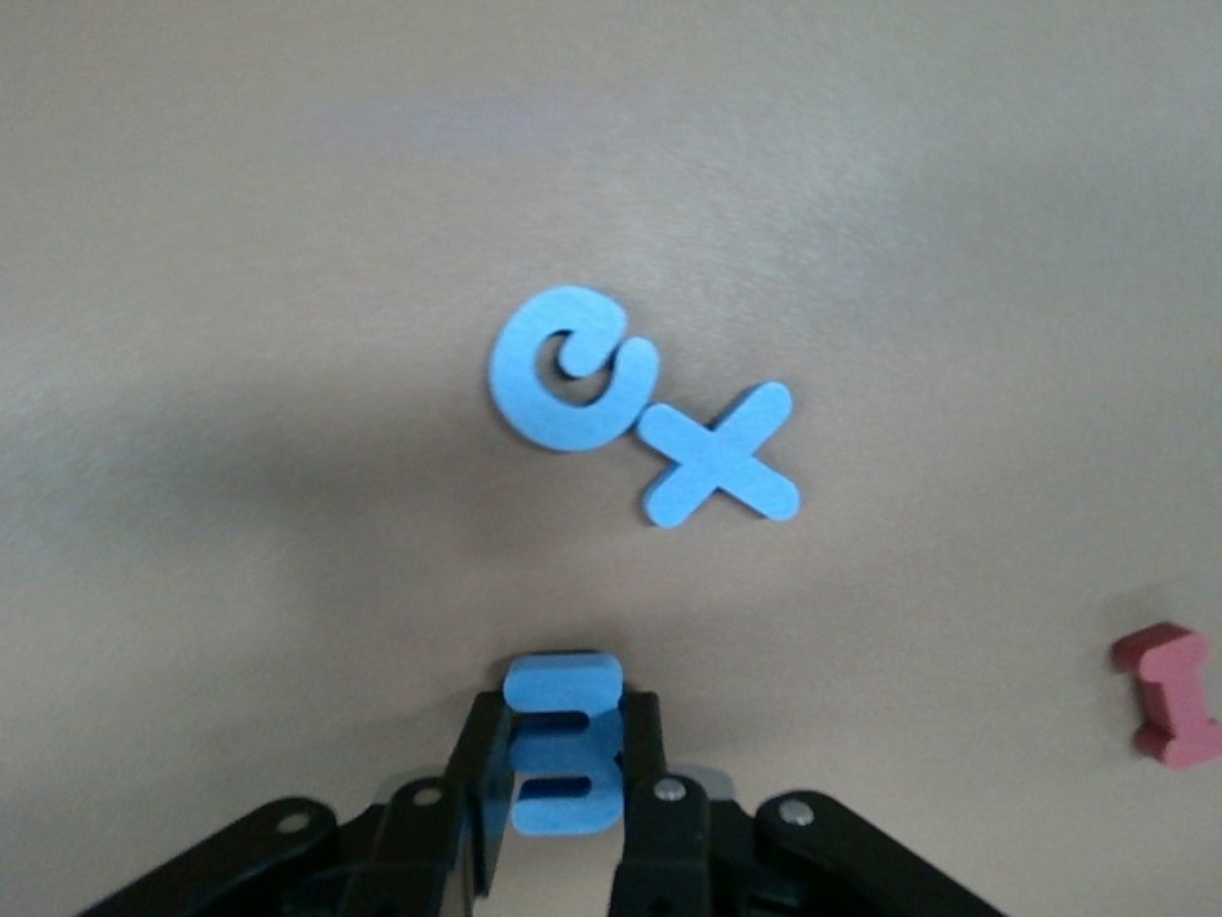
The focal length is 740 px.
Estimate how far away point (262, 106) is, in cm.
14.0
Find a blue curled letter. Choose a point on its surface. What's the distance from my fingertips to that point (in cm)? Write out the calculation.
Where the fingertips would meet: at (566, 730), depth: about 16.4 cm
Blue curled letter: at (579, 314), depth: about 14.4 cm
Ahead = object depth - fingertip depth = 14.4 - 16.4 = -2.0 cm
Right of the fingertips: about 0.4 cm
Down from the fingertips: about -8.8 cm
Straight-line distance = sqrt(ahead^2 + right^2 + down^2) = sqrt((-2.0)^2 + 0.4^2 + (-8.8)^2) = 9.0 cm
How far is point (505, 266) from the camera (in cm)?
14.9
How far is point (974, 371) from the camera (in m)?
0.161
